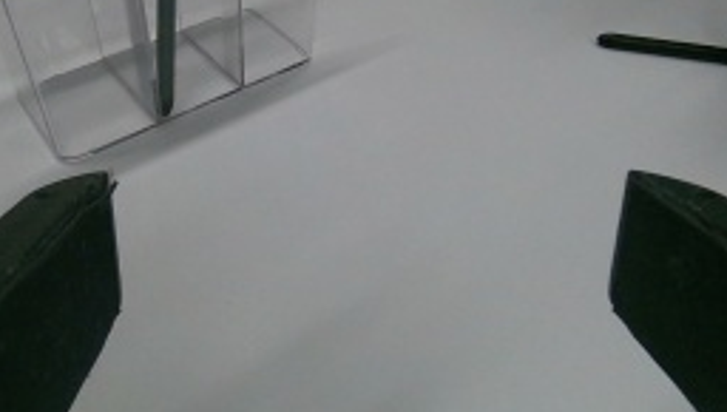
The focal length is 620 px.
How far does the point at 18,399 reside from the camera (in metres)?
0.066

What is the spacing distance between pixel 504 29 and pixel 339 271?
0.595 feet

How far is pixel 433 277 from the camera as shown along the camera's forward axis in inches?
8.62

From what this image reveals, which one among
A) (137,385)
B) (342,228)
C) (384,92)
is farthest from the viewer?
(384,92)

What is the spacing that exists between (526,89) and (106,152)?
192 millimetres

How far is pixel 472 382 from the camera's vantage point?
7.67 inches

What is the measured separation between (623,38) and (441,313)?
0.658 feet

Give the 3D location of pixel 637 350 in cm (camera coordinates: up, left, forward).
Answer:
(-4.6, -8.7, 20.9)

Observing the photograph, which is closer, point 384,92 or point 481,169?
point 481,169

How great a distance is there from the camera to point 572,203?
25.0cm

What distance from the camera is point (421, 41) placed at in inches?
12.41

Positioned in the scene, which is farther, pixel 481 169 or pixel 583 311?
pixel 481 169

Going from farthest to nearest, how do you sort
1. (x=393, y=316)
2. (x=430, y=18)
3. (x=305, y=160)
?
(x=430, y=18) > (x=305, y=160) > (x=393, y=316)

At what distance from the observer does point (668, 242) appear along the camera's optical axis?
8.9cm

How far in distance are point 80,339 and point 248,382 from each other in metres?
0.111

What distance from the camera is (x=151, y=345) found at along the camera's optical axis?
189mm

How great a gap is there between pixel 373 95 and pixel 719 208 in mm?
207

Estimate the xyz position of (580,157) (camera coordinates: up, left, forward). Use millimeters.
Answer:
(21, -90, 268)

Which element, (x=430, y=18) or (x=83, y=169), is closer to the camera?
(x=83, y=169)

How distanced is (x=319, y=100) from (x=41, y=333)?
0.707ft

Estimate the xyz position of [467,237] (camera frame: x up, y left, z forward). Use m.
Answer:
(-0.011, -0.037, 0.232)

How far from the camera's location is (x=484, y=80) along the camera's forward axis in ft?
0.978

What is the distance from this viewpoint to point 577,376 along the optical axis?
20.0 centimetres
